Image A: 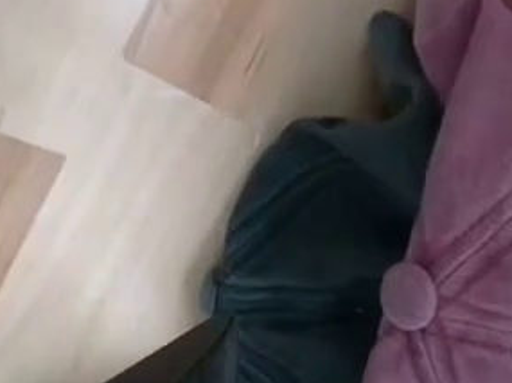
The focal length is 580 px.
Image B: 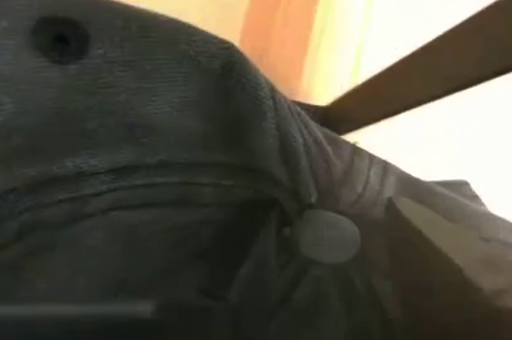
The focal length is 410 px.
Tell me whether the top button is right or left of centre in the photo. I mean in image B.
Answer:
left
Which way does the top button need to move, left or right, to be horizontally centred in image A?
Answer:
left
